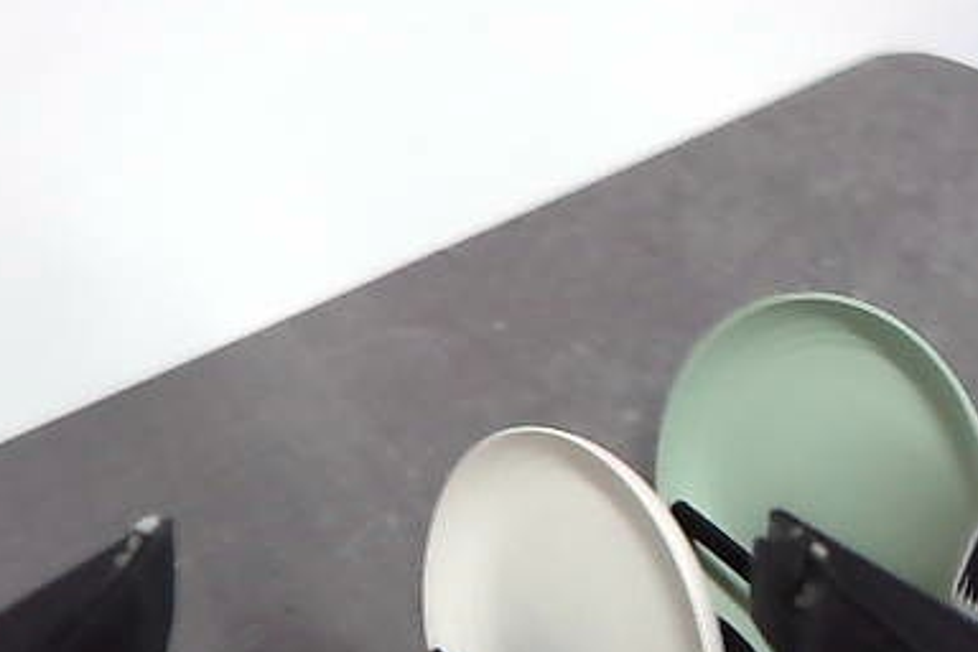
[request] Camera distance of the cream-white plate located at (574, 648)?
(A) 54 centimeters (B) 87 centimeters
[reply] (A)
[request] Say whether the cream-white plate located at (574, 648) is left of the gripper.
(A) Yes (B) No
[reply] (B)
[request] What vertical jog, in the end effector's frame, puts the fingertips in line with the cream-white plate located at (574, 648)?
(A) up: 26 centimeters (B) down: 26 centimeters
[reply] (B)
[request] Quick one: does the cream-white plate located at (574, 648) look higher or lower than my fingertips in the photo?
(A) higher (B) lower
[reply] (B)
